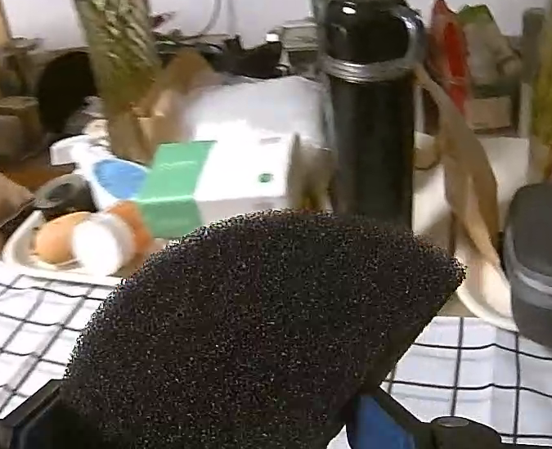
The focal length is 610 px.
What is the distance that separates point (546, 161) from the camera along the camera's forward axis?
543 millimetres

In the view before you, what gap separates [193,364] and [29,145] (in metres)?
0.974

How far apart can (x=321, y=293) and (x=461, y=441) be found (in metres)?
0.047

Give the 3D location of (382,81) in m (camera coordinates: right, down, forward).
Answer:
(0.070, -0.093, 0.389)

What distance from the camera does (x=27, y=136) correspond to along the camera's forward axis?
986 millimetres

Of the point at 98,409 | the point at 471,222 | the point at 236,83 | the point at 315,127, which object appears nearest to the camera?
the point at 98,409

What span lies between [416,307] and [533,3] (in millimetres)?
944

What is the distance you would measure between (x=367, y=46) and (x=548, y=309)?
20.5cm

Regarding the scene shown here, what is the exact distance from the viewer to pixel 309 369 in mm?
122

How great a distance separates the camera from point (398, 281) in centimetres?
12.9

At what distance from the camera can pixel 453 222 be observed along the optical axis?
536 millimetres

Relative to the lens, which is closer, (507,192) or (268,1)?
(507,192)

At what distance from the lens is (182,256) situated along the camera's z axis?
0.413 feet

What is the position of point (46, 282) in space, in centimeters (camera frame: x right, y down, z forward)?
(-21.5, 5.4, 54.7)

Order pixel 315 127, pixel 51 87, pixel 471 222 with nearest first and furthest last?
pixel 471 222
pixel 315 127
pixel 51 87

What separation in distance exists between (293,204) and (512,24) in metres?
0.653

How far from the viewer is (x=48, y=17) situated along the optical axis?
1.222 m

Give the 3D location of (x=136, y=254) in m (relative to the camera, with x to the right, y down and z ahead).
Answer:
(-0.124, 0.027, 0.537)

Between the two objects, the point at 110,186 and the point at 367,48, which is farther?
the point at 110,186

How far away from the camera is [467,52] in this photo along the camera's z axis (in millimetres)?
797

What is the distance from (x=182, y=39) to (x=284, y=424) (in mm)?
1045

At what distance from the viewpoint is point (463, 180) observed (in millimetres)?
469
